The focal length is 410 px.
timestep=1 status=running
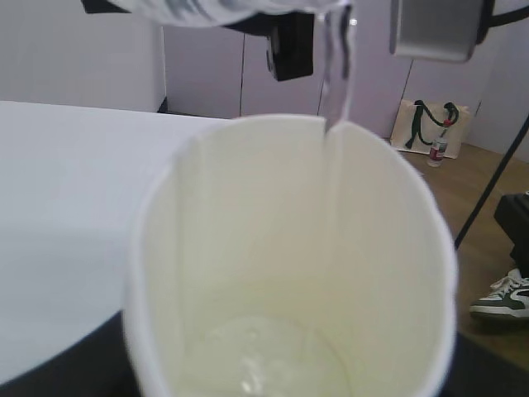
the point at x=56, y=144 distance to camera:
0.4 metres
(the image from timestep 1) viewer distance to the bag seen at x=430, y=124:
2.1 metres
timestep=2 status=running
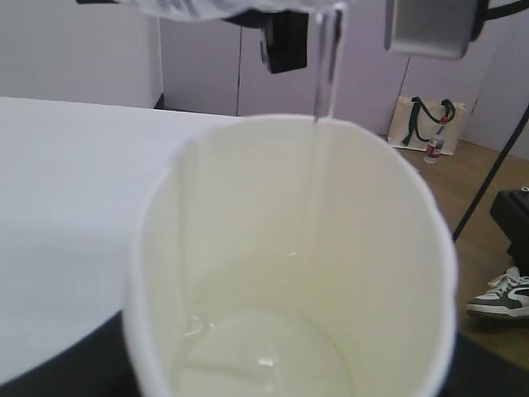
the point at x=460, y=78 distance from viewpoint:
2.1 metres
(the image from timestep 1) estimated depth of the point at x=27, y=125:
0.4 metres
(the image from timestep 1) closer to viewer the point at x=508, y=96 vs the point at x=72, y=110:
The point at x=72, y=110
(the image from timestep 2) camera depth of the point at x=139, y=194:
0.3 metres
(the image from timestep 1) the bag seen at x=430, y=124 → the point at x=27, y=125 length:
2.1 metres
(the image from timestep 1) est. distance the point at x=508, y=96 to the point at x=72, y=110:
2.3 metres
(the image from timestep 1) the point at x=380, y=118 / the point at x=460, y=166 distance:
0.5 metres
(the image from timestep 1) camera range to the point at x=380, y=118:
2.2 metres
